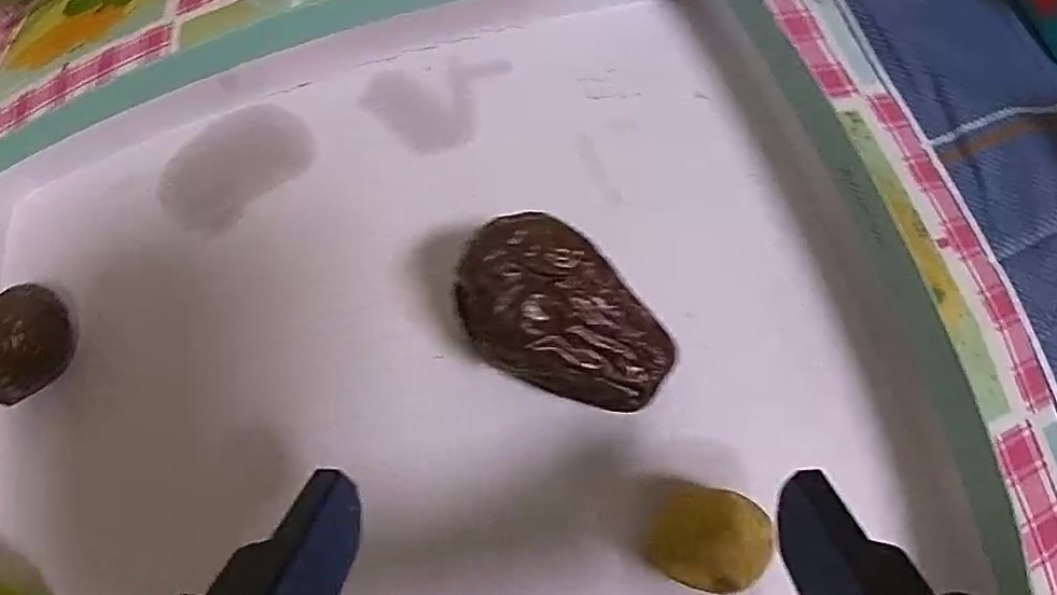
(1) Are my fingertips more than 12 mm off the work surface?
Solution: Yes.
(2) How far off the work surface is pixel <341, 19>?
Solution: It's 22 mm up.
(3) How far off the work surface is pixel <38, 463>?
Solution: Its height is 0 mm.
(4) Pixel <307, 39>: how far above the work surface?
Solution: Its height is 19 mm.
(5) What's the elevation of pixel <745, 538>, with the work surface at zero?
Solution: Its height is 21 mm.
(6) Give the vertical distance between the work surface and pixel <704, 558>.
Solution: It's 19 mm up.
